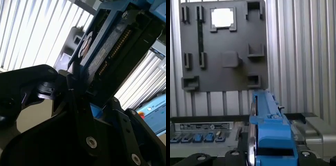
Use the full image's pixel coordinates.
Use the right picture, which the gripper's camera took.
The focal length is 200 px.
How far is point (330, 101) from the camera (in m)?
0.49
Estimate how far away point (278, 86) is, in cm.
49.3
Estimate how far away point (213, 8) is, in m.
0.47
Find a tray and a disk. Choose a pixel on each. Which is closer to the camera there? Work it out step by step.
Tray: at (221, 46), depth ≈ 48.3 cm
Disk: at (273, 132), depth ≈ 10.4 cm
Compare the depths: 10.4 < 48.3
Closer to the camera: disk
